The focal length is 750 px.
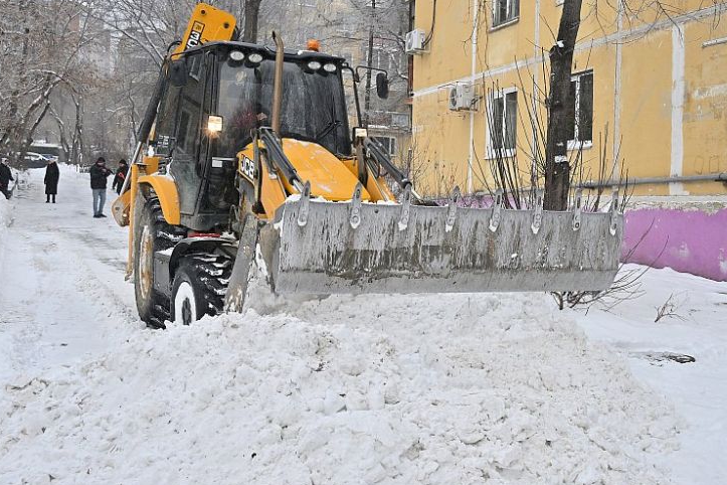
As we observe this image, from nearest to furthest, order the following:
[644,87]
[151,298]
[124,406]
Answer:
1. [124,406]
2. [151,298]
3. [644,87]

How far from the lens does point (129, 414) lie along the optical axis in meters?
3.91

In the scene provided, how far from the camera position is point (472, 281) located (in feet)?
17.9

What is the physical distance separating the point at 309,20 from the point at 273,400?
3719cm

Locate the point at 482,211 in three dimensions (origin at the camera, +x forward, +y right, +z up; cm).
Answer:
(548, 87, 23)

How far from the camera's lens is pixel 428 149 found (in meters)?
18.3

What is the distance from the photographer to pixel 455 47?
1732cm

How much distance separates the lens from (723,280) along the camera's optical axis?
10525mm

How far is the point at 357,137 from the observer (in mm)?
6950

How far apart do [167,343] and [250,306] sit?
2.90ft

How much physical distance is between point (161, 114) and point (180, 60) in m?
1.21

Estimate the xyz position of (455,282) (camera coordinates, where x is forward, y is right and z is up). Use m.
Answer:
(5.41, 0.66, -0.29)

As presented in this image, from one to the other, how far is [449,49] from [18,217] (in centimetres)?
1376

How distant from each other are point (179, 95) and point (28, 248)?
919 cm

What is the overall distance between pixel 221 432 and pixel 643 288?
7.59 m

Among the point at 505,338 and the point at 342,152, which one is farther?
the point at 342,152

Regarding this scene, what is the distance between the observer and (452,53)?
57.1 feet

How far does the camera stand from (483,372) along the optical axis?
14.6 ft

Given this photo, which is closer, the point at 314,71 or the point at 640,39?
the point at 314,71

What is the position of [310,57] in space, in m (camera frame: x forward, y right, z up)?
(7.15, -0.50, 1.75)

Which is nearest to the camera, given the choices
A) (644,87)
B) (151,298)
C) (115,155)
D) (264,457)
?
(264,457)

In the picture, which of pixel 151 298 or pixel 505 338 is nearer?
pixel 505 338

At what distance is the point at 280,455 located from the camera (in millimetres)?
3439
